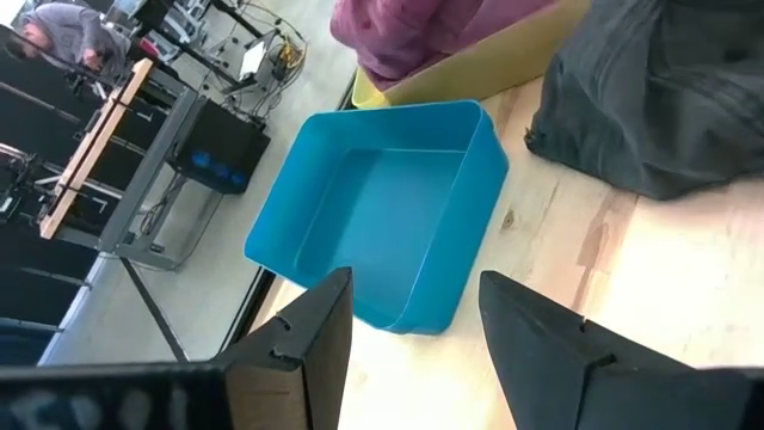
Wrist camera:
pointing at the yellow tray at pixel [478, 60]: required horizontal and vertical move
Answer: 7 cm to the right and 7 cm up, then it's aligned.
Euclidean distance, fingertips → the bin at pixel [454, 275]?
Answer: About 18 cm.
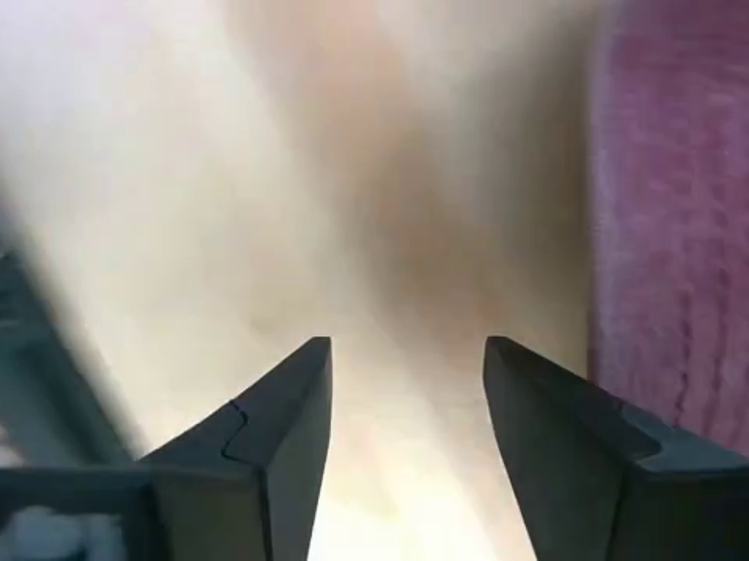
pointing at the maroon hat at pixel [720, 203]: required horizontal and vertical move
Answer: 6 cm to the right and 3 cm up, then it's aligned.
